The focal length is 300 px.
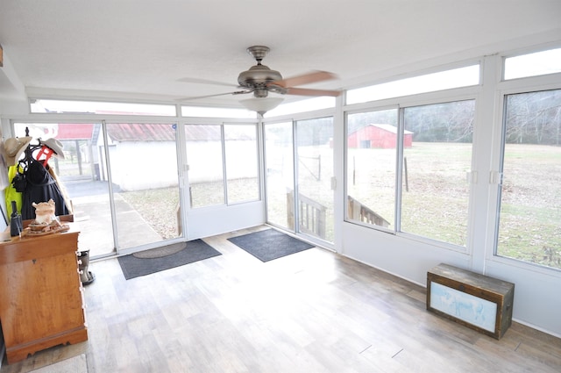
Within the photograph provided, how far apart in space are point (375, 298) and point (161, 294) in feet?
7.92

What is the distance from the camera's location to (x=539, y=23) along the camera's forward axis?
7.21ft

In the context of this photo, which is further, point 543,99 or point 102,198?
point 102,198

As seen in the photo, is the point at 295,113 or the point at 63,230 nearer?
the point at 63,230

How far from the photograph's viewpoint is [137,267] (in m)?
4.21

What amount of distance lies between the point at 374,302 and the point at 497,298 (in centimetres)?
108

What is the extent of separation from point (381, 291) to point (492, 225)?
51.3 inches

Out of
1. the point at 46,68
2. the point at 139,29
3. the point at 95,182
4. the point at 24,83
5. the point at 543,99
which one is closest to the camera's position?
the point at 139,29

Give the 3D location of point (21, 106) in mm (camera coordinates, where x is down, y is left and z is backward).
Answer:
(-1010, 3279, -3752)

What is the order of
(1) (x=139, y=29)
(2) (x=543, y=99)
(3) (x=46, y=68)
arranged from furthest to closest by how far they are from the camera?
(3) (x=46, y=68) → (2) (x=543, y=99) → (1) (x=139, y=29)

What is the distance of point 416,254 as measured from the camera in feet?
11.4

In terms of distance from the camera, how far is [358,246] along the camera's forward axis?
4191 millimetres

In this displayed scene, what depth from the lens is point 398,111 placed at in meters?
3.53

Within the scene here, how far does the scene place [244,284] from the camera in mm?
3615

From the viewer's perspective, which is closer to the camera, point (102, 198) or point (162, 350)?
point (162, 350)

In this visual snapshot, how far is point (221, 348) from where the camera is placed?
2.50 meters

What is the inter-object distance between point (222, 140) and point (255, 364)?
13.4 feet

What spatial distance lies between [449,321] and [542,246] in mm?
1052

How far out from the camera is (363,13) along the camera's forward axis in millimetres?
1920

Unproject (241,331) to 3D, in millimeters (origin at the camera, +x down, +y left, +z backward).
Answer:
(1327, 358, -2719)

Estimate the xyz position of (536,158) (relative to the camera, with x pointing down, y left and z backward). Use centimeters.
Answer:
(-24, -223, -259)

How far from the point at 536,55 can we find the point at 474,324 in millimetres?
2367

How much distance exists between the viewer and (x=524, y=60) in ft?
8.41
